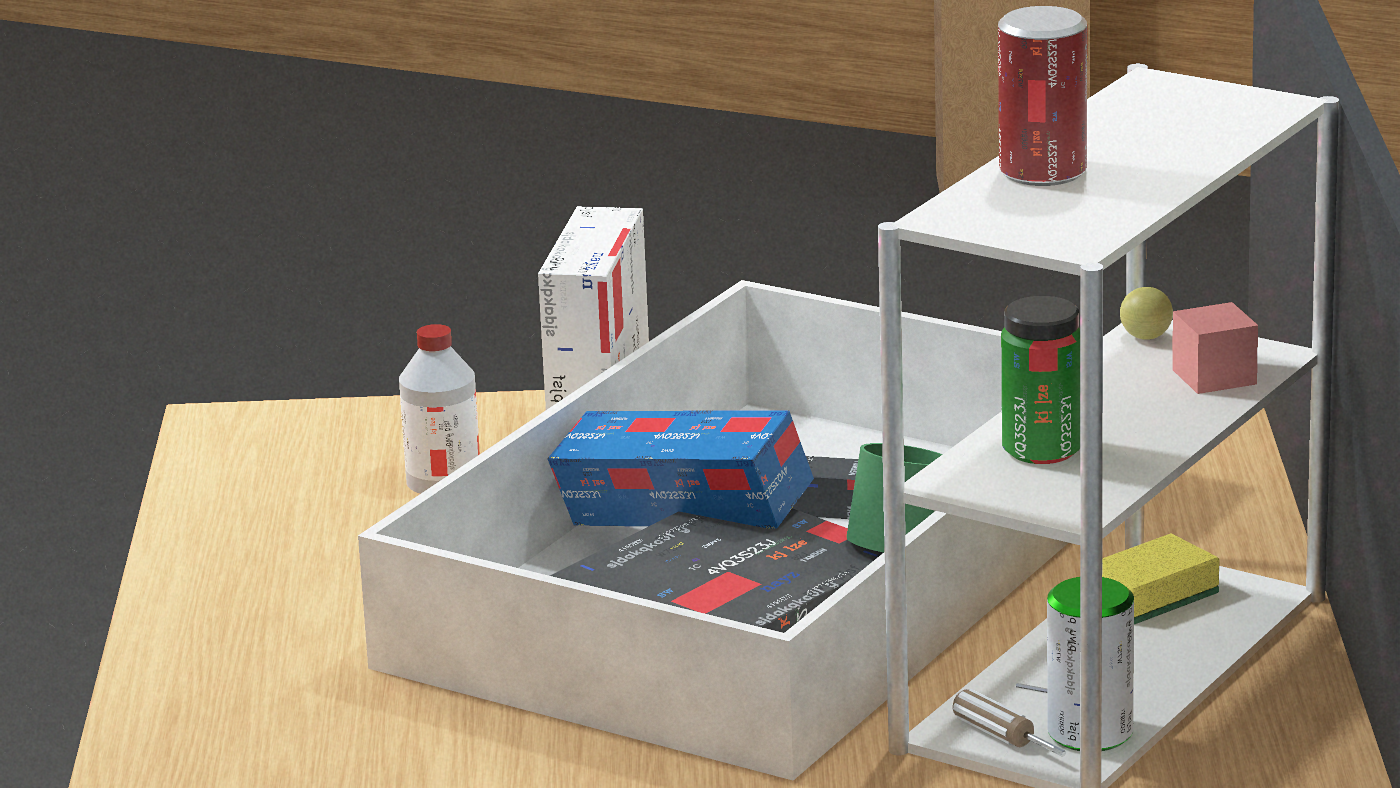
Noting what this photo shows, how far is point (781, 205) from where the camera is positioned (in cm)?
663.6

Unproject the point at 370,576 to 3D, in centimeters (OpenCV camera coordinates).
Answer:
(-26.5, 14.7, 334.4)

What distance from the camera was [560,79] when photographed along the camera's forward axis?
716.7cm

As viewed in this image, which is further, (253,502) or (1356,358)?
(253,502)

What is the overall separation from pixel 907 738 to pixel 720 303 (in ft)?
2.149

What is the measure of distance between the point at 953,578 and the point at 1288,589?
0.948ft

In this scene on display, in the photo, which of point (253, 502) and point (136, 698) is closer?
point (136, 698)

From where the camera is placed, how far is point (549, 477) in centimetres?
355.3

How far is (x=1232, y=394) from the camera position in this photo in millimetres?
3274

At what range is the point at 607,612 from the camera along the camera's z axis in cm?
322.4

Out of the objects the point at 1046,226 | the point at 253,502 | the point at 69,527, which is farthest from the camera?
the point at 69,527

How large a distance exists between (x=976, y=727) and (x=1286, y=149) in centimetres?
65.4

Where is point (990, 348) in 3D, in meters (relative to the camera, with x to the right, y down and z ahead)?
(0.256, -0.040, 3.669)

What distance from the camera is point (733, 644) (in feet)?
10.397

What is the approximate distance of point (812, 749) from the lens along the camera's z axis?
3.206m

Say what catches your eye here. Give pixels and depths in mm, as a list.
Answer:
- can [1069, 663]: 3164 mm
- box [681, 467]: 3454 mm

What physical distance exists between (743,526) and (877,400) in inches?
13.45

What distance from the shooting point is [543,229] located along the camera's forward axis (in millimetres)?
6578
